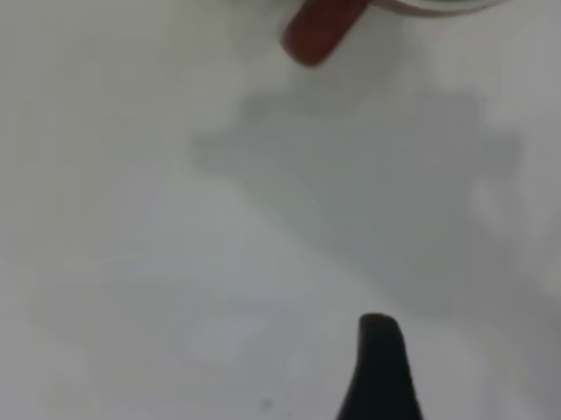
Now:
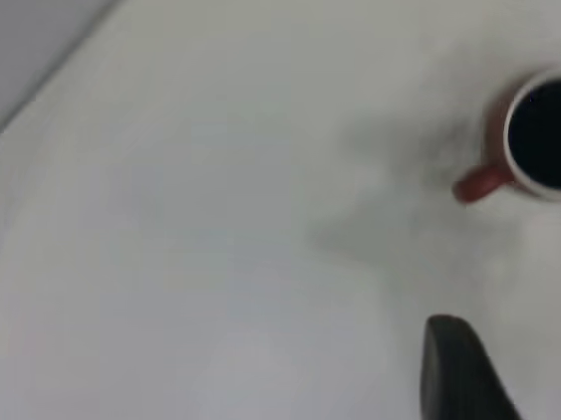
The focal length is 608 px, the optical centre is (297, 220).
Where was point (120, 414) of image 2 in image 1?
[85, 375]
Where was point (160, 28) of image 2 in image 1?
out of view
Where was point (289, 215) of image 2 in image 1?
out of view
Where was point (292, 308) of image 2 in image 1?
[296, 129]
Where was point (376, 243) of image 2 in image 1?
out of view
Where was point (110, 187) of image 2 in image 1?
out of view
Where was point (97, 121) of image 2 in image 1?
out of view
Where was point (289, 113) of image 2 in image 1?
out of view
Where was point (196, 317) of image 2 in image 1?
[143, 198]
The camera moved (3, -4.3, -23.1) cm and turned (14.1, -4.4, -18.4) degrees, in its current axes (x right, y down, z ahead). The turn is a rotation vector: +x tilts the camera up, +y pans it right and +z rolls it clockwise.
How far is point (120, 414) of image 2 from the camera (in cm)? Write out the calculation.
Same point in image 1: (85, 375)
Lens distortion: small
Without the rotation = (85, 375) rotated by (-14.1, 4.4, 18.4) degrees = (56, 464)
Disparity in x = 56 - 120 = -64 px
Pixels from centre = 56 - 297 = -241 px
Depth = (focal length * move right - pixels from centre * move ahead) / disparity = (608 * 3 - (-241) * (-23.1)) / (-64) = (1824 - 5567.1) / (-64) = -3743.1 / (-64) = 58.5 cm
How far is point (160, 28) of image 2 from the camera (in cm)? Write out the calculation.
Same point in image 1: out of view, so can't triangulate
Depth by eye ≈ 53.0 cm
